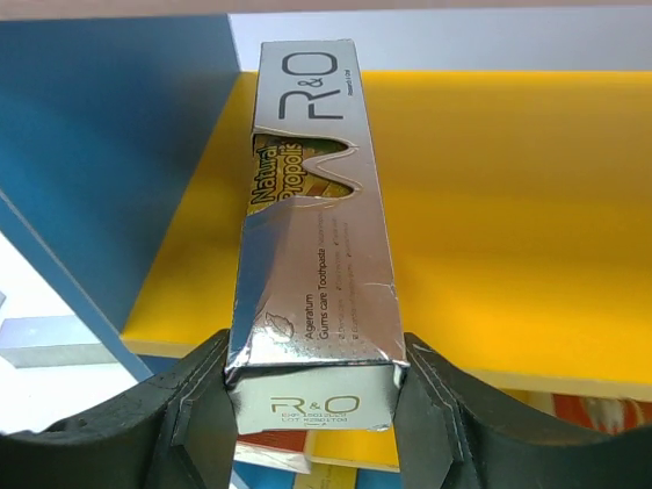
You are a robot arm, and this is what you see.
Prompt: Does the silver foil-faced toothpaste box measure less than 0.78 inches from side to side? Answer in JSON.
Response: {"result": false}

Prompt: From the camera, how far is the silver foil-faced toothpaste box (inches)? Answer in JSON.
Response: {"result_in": 4.5}

